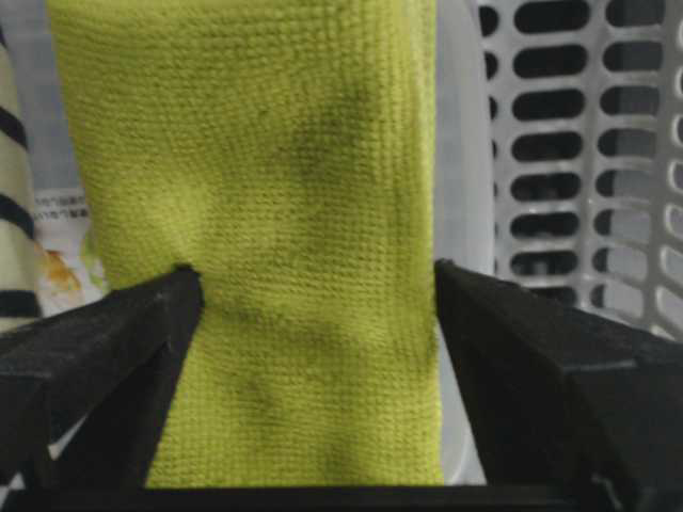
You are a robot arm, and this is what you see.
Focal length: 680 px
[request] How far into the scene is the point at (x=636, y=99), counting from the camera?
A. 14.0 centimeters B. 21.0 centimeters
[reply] B
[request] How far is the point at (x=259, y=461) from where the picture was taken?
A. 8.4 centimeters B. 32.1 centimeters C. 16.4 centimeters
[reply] C
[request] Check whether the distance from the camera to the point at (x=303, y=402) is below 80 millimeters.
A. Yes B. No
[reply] B
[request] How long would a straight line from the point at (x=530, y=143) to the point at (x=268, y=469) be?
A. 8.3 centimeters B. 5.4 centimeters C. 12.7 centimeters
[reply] C
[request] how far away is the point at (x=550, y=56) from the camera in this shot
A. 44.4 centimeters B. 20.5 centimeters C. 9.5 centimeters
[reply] B
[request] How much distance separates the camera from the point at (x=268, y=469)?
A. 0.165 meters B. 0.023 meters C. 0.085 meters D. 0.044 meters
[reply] A
